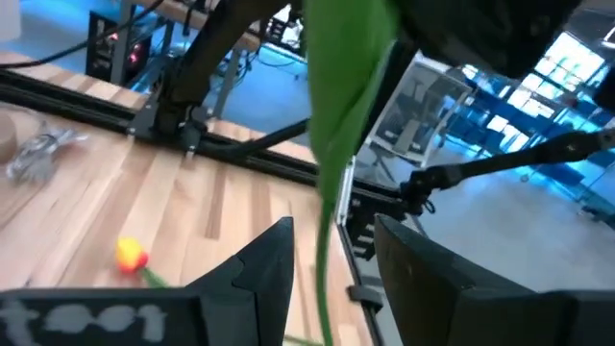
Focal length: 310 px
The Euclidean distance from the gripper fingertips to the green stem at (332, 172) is 25 millimetres.
